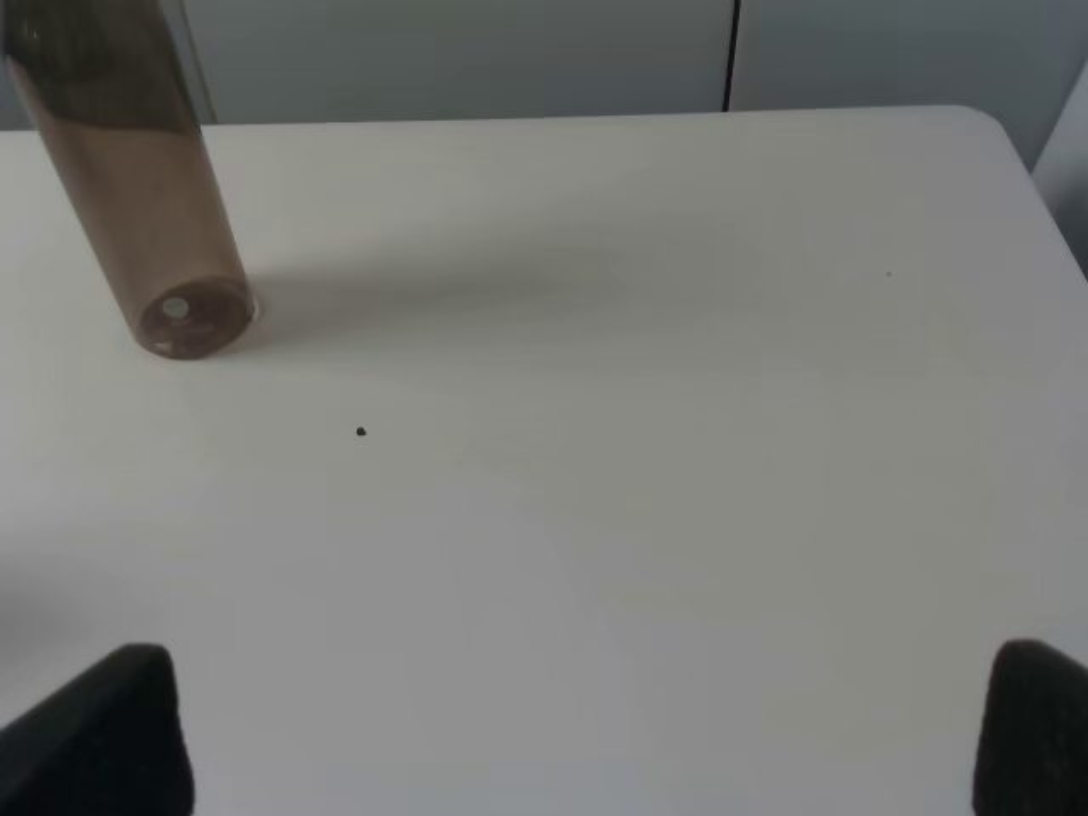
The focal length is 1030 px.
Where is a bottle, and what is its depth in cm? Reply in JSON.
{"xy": [92, 63], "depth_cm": 39.5}
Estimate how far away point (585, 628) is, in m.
0.389
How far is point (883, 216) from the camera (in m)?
0.593
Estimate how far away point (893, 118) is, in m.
0.675
